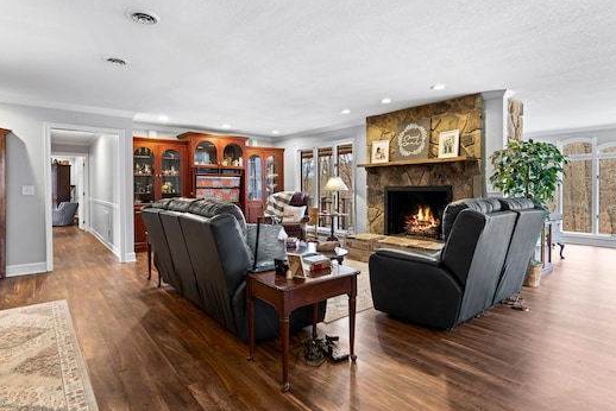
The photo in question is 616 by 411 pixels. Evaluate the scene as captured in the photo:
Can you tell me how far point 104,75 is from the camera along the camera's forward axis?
3867 millimetres

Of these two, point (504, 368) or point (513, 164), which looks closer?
point (504, 368)

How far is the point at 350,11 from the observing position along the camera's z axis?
2.47 m

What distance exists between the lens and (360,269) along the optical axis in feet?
16.8

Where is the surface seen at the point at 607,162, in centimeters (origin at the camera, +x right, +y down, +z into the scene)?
(600, -88, 704)

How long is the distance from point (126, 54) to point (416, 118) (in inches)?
158

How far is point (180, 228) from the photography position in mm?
3090

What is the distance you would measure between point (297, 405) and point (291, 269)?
76 cm

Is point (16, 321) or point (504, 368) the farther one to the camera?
point (16, 321)

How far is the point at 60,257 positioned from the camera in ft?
19.8

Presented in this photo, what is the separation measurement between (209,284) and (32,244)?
3628 mm

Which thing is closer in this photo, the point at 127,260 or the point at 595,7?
the point at 595,7

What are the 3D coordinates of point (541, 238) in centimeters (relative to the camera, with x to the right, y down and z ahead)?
(304, 42, 462)

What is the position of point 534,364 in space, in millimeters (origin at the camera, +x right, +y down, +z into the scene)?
(1520, 1060, 2413)

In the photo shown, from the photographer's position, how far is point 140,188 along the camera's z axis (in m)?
6.75

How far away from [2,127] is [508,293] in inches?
254

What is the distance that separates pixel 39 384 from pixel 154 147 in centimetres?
525

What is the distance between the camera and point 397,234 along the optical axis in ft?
19.9

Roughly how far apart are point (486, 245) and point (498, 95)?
2642mm

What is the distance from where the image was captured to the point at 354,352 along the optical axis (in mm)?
2588

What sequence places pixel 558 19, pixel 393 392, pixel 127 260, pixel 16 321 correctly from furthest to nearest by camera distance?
pixel 127 260 → pixel 16 321 → pixel 558 19 → pixel 393 392

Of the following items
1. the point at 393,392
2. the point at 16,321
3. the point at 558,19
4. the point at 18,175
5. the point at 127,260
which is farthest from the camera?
the point at 127,260

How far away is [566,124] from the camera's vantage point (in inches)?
266
